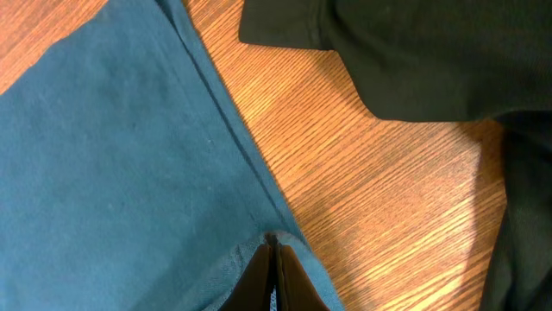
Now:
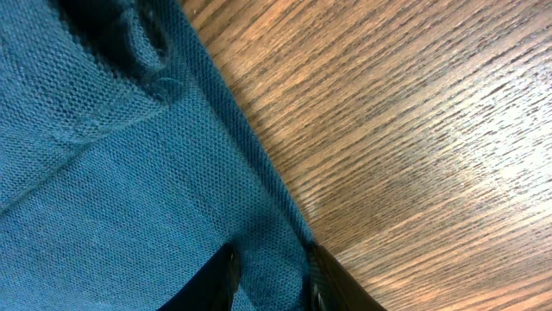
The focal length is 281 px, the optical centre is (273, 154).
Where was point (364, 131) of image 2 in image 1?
[334, 208]
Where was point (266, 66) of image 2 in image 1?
[294, 183]
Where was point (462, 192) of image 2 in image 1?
[380, 236]
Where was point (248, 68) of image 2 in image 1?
[288, 184]
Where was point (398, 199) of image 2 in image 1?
[352, 239]
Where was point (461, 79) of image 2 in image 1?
[368, 188]
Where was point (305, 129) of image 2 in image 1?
[310, 207]
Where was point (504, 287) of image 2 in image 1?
[414, 289]
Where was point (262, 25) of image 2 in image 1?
[293, 170]
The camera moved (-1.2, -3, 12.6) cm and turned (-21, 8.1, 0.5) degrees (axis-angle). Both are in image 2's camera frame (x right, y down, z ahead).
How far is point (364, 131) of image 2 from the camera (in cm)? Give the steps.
Match in image 1: (334, 208)
Lens distortion: small
With the camera's turn undone = (334, 208) rotated by (21, -8.1, -0.5) degrees = (293, 103)
Parallax in x = 293 - 364 = -71 px
Pixels from centre = 293 - 273 = 20 px
Depth = (focal length * move right - pixels from centre * move ahead) / parallax = (281 * (-1.2) - 20 * 12.6) / (-71) = (-337.2 - 252) / (-71) = -589.2 / (-71) = 8.3 cm
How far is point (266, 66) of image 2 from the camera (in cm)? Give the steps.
Match in image 1: (294, 183)
Lens distortion: small
With the camera's turn undone = (294, 183) rotated by (21, -8.1, -0.5) degrees = (254, 78)
Parallax in x = 254 - 266 = -12 px
Pixels from centre = 254 - 273 = -19 px
Depth = (focal length * move right - pixels from centre * move ahead) / parallax = (281 * (-1.2) - (-19) * 12.6) / (-12) = (-337.2 - (-239.4)) / (-12) = -97.8 / (-12) = 8.2 cm
